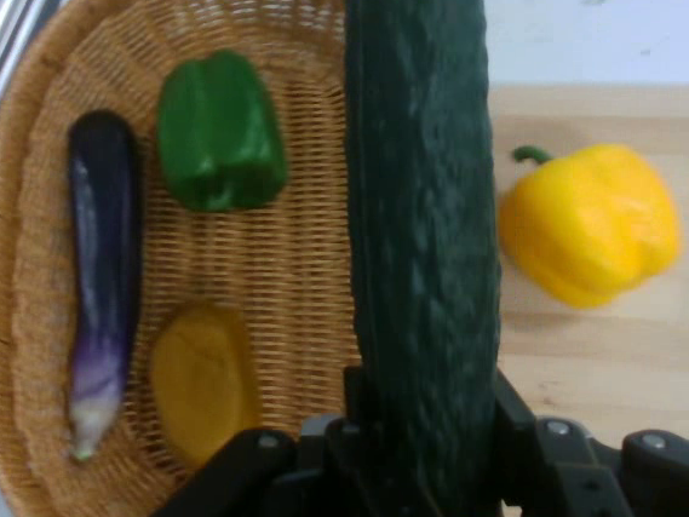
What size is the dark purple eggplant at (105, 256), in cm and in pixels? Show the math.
Real size ~ 18.1 cm
Opposite edges: (105, 110), (105, 430)
Size in the image = 430 - 110 = 320 px
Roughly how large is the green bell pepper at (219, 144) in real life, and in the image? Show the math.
Real size ~ 8.5 cm
Opposite edges: (203, 60), (232, 208)
Size in the image = sqrt((232 - 203)**2 + (208 - 60)**2) = 151 px
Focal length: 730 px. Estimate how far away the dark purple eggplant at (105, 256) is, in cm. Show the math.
Depth = focal length * real size / size in the image = 730 * 18.1 / 320 = 41.3 cm
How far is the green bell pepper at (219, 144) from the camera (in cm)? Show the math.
Depth = focal length * real size / size in the image = 730 * 8.5 / 151 = 41.1 cm
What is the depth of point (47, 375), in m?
0.39
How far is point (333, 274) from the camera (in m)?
0.42
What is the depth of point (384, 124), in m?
0.14
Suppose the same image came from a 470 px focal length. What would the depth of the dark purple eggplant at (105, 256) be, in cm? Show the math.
Depth = focal length * real size / size in the image = 470 * 18.1 / 320 = 26.6 cm
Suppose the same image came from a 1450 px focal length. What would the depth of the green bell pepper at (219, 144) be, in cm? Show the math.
Depth = focal length * real size / size in the image = 1450 * 8.5 / 151 = 81.6 cm
